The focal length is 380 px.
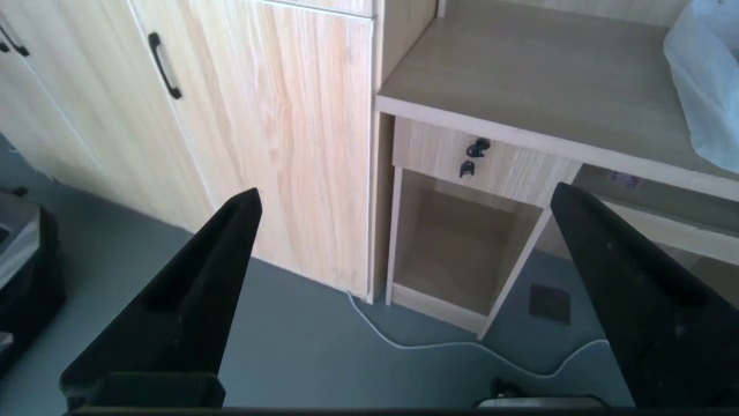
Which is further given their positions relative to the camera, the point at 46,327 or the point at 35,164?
the point at 35,164

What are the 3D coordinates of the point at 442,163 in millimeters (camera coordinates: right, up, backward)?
(123, 98, -643)

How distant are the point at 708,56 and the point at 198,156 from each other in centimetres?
94.5

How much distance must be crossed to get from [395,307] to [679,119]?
795 mm

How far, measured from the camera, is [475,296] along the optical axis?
1.02 metres

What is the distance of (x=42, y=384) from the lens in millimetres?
990

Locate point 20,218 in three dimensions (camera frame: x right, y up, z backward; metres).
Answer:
(-0.948, 0.011, -1.019)

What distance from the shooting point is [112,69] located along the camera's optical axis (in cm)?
76.8

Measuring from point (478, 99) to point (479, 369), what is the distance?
0.73 m

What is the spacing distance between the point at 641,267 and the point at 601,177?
1.961 ft

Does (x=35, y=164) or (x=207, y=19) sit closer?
(x=207, y=19)

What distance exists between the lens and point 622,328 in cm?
9.4

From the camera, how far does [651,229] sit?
0.58m

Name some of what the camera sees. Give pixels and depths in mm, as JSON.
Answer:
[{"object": "key", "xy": [469, 166], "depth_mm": 601}]

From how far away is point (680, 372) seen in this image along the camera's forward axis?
7.7 centimetres

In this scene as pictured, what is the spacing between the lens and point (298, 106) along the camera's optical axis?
25.92 inches

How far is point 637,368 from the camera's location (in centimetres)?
8.9

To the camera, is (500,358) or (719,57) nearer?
(719,57)
